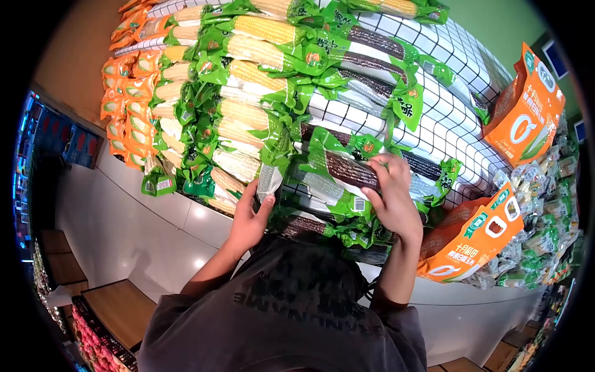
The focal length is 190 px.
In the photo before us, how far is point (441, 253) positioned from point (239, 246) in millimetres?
473

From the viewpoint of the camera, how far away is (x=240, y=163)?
0.455 metres

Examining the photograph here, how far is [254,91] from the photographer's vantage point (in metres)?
0.357

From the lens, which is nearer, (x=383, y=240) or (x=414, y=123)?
(x=414, y=123)

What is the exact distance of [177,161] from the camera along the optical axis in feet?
1.531

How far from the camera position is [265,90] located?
354mm

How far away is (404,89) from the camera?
0.292 meters

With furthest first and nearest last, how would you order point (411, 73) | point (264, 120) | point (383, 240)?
1. point (383, 240)
2. point (264, 120)
3. point (411, 73)

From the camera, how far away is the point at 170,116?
0.387 m

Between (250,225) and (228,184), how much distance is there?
180 millimetres

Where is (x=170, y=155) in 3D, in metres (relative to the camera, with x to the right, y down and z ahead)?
(-0.400, -0.096, 0.474)

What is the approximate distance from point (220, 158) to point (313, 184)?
24.9 cm

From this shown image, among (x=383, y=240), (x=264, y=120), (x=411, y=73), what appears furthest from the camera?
(x=383, y=240)

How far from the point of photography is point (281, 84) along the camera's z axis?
34.5 cm

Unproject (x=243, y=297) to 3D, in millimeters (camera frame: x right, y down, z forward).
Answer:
(-77, 148, 213)

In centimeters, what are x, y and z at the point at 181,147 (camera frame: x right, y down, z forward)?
(-33.0, -10.8, 44.0)

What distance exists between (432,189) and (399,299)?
292 millimetres

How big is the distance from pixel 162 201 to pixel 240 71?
5.034 ft

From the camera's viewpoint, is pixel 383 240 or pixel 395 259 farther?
pixel 383 240

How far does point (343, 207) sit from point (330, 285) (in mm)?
232

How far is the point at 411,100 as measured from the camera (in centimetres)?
30.8

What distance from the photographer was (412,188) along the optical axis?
0.422 meters
